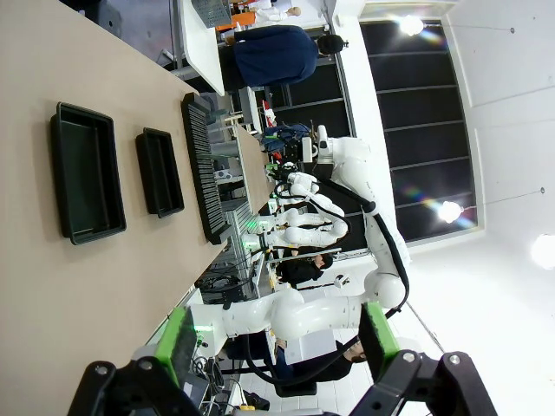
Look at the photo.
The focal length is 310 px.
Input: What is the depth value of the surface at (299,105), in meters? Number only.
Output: 5.38
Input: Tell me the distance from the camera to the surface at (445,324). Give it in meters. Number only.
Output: 3.42
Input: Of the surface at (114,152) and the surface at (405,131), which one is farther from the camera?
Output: surface at (405,131)
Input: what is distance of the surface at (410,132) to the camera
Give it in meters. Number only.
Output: 5.34
